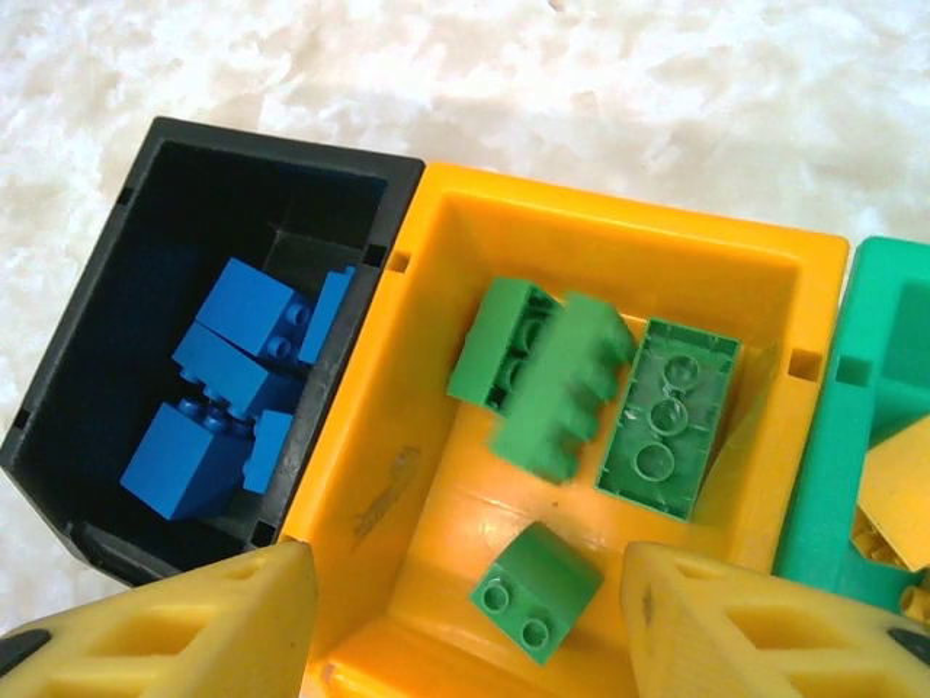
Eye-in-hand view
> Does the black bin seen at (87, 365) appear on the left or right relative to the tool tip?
left
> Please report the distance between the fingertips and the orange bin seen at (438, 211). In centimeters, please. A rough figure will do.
roughly 11 centimeters
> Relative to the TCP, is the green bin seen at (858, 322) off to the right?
yes
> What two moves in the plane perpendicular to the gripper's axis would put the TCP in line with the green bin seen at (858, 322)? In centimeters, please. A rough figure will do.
right by 9 centimeters / up by 2 centimeters
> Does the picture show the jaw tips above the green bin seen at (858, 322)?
no
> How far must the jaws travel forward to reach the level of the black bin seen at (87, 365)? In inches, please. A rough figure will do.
roughly 5 inches
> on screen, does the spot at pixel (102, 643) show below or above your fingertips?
below
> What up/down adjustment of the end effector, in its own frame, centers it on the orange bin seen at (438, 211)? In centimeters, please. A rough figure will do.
up by 4 centimeters
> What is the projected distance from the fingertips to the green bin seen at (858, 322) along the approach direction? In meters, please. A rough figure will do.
roughly 0.05 meters
